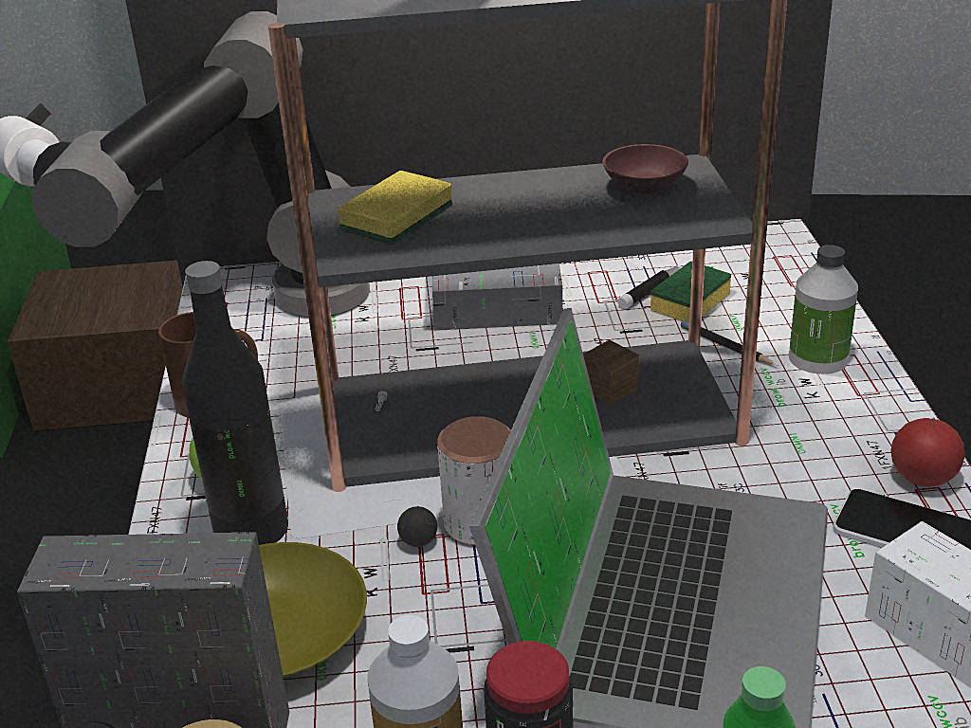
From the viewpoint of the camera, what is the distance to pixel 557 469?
3.730ft

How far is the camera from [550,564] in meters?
1.100

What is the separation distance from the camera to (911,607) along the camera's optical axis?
108.9 centimetres

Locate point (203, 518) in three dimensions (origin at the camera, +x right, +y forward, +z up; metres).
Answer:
(-0.292, 1.299, -0.160)

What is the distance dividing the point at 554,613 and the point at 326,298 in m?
0.499

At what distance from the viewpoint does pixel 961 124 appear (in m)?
3.571

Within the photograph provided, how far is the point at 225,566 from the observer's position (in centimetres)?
93.4

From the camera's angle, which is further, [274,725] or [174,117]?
[174,117]

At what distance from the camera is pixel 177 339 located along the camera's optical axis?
1459mm

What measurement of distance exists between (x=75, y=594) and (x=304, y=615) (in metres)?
0.288

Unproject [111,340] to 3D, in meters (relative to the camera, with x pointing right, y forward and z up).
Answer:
(-0.823, 2.765, 0.051)

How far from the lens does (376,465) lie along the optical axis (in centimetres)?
134.2

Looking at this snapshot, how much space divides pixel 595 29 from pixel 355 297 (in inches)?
18.35

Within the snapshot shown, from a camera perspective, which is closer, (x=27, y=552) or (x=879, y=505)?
(x=879, y=505)

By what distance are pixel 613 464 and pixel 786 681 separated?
34.5cm

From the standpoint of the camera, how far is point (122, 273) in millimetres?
2975

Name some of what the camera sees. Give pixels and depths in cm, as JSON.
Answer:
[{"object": "block", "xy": [612, 371], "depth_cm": 139.4}, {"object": "jar", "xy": [528, 687], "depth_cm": 93.3}]

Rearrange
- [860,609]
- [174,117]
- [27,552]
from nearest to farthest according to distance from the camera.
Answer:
[860,609] < [174,117] < [27,552]
